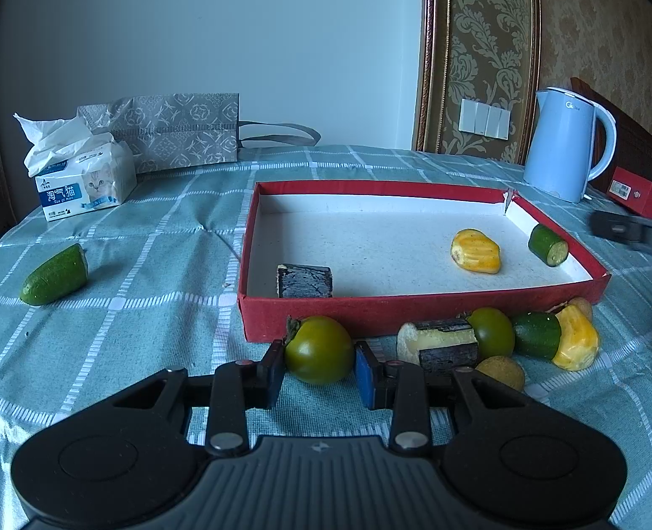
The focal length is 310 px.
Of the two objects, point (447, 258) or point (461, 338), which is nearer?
point (461, 338)

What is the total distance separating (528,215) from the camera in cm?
32.4

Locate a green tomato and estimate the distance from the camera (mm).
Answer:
[319,349], 133 mm

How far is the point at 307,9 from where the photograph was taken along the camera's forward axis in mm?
569

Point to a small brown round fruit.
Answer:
[502,371]

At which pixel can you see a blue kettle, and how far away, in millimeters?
(565, 146), 473 millimeters

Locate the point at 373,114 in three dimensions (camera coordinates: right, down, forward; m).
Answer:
(0.122, -0.385, 0.735)

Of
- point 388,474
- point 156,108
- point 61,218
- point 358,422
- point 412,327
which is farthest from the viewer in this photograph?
point 156,108

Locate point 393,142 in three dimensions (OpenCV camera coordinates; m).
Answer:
(0.180, -0.325, 0.782)

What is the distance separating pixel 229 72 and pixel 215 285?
64.4 cm

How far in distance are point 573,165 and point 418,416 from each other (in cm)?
68.5

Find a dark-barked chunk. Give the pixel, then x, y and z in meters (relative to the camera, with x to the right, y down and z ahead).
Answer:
[304, 281], at (-0.012, 0.009, 0.171)

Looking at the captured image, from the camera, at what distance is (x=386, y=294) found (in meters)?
0.22

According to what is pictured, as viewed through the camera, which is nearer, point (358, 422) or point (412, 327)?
point (358, 422)

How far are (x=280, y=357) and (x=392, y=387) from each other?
0.169 ft

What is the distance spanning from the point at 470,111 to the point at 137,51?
872mm

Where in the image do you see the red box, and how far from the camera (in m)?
[420,306], 0.170 m

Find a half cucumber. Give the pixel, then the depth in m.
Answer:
(54, 275), 0.178 m

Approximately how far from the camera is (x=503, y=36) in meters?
0.59

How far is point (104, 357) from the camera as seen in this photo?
0.15m

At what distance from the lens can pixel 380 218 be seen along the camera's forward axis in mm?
320

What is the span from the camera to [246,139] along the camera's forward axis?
60.8 cm

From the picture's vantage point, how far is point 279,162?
0.50m
